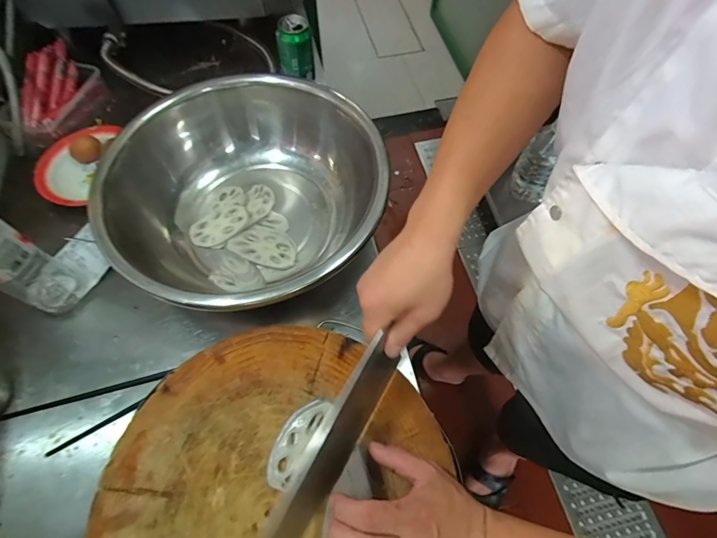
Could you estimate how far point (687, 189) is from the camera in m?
0.181

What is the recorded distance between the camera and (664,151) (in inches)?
8.66

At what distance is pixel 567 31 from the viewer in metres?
0.322

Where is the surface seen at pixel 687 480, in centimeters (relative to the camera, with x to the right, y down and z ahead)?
(32.5, 20.8, 38.6)

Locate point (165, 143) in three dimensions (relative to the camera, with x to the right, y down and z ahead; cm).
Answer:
(-29.1, -19.0, 59.2)

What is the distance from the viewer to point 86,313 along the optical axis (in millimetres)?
578

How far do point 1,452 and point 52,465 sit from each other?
0.067 meters

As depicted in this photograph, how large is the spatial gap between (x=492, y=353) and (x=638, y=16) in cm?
46.8

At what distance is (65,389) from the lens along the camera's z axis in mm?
512

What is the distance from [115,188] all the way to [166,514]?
391mm

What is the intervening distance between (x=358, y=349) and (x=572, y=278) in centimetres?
25.3

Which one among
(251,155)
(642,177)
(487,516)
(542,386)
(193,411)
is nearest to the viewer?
(642,177)

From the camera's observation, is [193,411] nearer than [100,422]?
Yes

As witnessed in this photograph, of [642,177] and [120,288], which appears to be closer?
[642,177]

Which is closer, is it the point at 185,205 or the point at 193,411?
the point at 193,411

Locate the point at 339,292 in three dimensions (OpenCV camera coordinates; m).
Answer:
(-0.030, 0.037, 0.615)

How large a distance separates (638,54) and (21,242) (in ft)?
2.038

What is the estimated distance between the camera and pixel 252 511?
39.8 centimetres

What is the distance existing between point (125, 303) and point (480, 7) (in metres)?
2.012

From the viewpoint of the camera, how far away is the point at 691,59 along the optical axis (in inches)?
7.71

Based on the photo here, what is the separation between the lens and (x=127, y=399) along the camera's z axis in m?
0.511

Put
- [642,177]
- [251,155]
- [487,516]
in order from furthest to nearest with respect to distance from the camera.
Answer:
[251,155], [487,516], [642,177]

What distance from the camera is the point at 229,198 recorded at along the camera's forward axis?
2.096 ft
